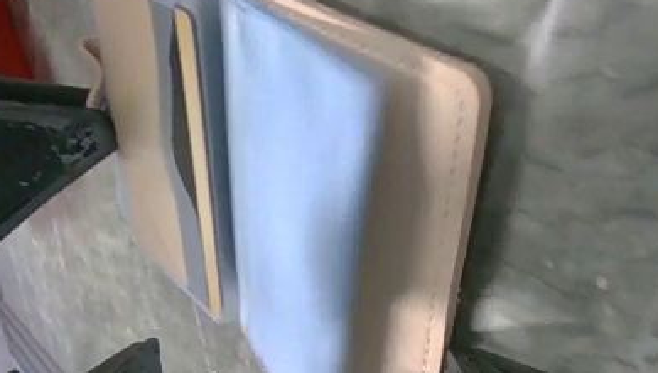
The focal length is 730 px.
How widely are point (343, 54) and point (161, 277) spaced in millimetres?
183

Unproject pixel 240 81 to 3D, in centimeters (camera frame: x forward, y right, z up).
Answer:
(16.1, -1.9, 2.2)

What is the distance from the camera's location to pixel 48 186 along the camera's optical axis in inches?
8.67

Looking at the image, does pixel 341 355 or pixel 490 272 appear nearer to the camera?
pixel 490 272

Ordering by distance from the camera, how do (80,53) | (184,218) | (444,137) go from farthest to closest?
(80,53)
(184,218)
(444,137)

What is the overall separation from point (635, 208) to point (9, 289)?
66.1 cm

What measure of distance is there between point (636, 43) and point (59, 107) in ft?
0.559

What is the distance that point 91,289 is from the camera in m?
0.397

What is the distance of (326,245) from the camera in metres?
0.147

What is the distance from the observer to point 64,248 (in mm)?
417

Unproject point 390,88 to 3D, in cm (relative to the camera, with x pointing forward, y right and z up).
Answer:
(12.9, 1.1, 1.7)

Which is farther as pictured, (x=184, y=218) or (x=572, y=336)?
(x=184, y=218)

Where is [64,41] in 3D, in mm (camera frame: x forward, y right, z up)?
(299, -105, 57)

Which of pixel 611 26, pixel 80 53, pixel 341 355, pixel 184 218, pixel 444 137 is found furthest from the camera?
pixel 80 53

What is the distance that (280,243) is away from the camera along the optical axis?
0.163 metres

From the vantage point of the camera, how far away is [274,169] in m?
0.156

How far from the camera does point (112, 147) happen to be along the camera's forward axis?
226mm

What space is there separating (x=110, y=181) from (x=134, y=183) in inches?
3.32

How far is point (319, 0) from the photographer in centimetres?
15.4

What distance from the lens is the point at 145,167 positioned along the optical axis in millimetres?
215

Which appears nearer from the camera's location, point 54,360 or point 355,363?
point 355,363

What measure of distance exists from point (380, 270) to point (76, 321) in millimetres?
363

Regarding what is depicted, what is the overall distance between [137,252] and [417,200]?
198 millimetres
